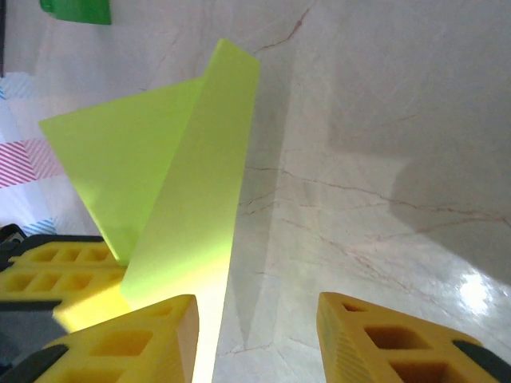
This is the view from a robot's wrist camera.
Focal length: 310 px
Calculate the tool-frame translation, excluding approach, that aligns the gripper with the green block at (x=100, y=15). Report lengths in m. Left by 0.101 m; up by 0.087 m.
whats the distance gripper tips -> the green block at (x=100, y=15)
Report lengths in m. 0.210 m.
